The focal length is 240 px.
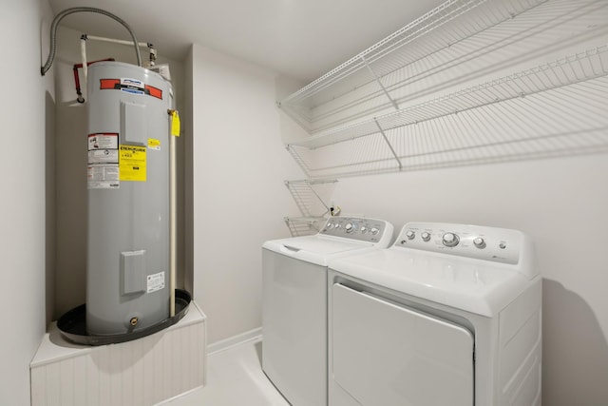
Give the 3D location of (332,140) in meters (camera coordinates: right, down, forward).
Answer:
(0.27, -0.60, 2.32)

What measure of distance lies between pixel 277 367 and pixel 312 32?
2.30 metres

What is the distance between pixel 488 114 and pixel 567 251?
0.77 metres

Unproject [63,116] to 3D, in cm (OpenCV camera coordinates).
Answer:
(-165, -59, 166)

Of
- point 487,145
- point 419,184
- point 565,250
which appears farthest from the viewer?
point 419,184

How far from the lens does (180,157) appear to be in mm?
2115

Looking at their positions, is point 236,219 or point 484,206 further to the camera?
point 236,219

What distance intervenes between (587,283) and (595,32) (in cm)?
109

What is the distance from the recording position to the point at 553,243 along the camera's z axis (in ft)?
3.74

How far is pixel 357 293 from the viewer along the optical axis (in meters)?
1.02

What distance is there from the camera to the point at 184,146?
2.11 meters

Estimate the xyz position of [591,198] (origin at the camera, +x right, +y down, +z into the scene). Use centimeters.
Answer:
(124, -2, 104)

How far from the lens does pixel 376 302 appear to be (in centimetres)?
95

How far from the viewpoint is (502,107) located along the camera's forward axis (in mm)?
1296

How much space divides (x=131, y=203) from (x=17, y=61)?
709 millimetres

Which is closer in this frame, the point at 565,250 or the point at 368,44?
the point at 565,250

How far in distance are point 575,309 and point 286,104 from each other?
7.83 feet

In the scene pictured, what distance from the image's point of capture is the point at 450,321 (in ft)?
2.56

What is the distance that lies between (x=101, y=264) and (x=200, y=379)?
0.96 metres

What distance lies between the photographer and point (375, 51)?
190cm

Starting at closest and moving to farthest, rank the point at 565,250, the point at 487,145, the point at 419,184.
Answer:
the point at 565,250 → the point at 487,145 → the point at 419,184

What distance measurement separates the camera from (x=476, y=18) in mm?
1387

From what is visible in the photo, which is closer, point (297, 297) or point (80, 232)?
point (297, 297)
